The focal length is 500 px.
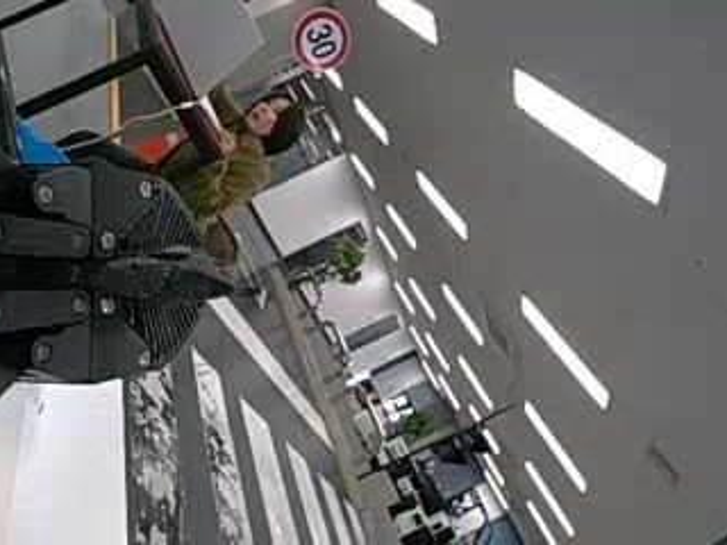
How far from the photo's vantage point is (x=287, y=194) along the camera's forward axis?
8552 mm

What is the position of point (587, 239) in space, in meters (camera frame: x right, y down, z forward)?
(1.514, -0.224, 3.342)

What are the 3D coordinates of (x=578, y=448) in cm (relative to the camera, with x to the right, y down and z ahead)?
(230.8, 189.7, 530.6)

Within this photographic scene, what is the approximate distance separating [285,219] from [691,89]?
701.5 cm

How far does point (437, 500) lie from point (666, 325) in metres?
7.157

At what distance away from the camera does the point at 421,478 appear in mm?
9007

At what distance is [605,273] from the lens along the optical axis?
10.904 feet

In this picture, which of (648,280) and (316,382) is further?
(316,382)

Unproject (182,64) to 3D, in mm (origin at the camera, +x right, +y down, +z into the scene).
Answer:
(-475, -547, 1283)

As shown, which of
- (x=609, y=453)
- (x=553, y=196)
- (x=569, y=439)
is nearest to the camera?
(x=553, y=196)

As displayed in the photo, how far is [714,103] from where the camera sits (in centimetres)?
200.4

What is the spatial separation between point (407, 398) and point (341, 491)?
255.1 centimetres

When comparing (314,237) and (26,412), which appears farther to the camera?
(314,237)

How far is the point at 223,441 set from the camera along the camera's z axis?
3002 millimetres

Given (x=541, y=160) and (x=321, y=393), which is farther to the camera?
(x=321, y=393)

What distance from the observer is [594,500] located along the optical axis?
5564 millimetres

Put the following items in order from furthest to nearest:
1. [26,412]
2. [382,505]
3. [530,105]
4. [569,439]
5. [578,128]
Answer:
[382,505] > [569,439] > [530,105] > [578,128] > [26,412]

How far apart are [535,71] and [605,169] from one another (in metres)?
0.795

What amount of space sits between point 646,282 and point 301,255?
621.6 cm

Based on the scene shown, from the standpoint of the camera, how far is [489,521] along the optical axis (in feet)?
29.329

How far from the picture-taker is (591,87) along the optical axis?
2649 mm

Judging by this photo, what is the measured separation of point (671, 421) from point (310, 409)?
4.343 meters

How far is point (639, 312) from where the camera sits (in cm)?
315.3
